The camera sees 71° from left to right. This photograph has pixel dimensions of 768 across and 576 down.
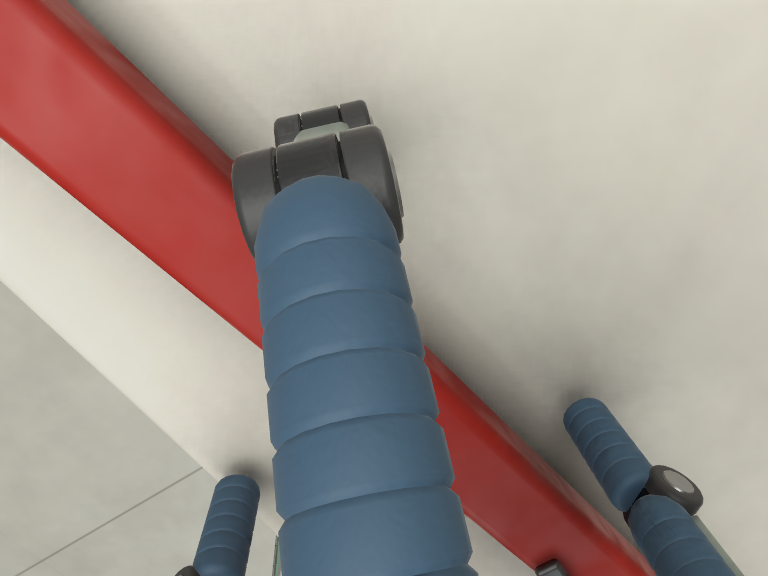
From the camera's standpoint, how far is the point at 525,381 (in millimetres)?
191

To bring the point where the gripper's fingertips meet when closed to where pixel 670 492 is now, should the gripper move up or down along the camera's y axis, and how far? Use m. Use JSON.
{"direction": "down", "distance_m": 0.030}

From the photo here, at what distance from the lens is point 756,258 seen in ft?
0.586

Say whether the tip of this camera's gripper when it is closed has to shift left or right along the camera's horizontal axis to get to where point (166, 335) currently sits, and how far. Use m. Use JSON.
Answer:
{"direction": "left", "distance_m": 0.071}

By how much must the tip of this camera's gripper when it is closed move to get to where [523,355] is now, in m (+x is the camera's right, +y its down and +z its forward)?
(0.046, -0.002, 0.012)

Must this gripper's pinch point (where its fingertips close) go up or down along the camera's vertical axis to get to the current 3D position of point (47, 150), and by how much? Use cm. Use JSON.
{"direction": "up", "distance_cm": 5.7}

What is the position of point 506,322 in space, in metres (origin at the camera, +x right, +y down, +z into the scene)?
(0.041, 0.012, 0.179)

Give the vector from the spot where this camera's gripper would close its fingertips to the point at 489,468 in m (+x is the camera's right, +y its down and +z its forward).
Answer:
(0.032, 0.033, 0.000)

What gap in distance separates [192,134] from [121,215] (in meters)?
0.026

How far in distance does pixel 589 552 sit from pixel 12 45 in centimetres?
22.9

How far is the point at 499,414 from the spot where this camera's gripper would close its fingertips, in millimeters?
50

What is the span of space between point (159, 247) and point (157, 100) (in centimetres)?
3.5

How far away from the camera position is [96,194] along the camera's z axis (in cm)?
12.5

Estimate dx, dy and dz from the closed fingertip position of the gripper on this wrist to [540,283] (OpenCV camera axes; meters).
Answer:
(0.049, -0.027, 0.000)

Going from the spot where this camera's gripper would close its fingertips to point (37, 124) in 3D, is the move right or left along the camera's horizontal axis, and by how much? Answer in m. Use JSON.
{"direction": "left", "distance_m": 0.078}

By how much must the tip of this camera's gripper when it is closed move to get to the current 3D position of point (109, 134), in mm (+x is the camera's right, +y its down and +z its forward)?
(-63, -60, -54)

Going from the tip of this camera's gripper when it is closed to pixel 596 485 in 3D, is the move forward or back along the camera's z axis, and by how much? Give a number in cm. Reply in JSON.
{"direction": "forward", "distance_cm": 4.2}

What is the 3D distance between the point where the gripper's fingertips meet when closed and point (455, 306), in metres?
0.029

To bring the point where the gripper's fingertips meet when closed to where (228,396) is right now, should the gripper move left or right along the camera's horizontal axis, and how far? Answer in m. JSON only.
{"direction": "left", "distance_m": 0.054}

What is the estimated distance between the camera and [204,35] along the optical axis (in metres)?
0.135
